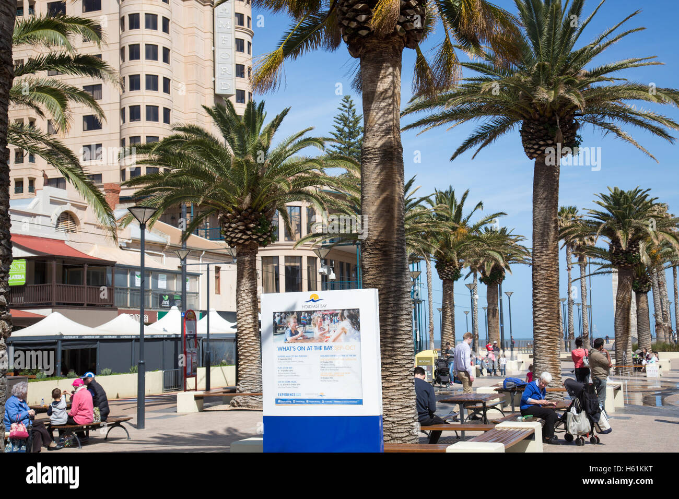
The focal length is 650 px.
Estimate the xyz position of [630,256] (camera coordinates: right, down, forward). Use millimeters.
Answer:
(14419, 324, 32156)

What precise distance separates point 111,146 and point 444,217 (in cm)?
3426

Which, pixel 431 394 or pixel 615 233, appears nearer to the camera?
pixel 431 394

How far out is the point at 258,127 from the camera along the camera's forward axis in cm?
2073

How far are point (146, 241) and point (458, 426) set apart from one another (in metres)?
32.0

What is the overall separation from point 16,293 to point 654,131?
2876cm

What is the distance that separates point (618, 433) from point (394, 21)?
8.95m

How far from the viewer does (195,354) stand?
2708 centimetres

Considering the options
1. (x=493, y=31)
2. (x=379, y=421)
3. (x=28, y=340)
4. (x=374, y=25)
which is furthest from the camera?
(x=28, y=340)

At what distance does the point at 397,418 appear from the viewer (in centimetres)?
898

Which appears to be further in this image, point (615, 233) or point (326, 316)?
point (615, 233)

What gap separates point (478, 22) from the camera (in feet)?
35.2

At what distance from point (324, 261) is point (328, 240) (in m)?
4.97

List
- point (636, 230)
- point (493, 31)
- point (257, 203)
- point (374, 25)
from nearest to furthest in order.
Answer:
1. point (374, 25)
2. point (493, 31)
3. point (257, 203)
4. point (636, 230)

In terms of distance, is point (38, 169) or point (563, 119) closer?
point (563, 119)

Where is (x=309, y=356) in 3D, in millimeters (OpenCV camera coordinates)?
(-333, 1204, 7305)

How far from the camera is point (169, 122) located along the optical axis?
189 feet

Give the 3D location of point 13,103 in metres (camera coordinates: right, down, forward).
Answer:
(-9.20, -4.12, 18.28)

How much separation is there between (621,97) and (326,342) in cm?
1196

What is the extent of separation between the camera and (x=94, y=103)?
47.1 ft

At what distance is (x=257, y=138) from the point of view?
808 inches

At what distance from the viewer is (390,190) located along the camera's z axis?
937 centimetres
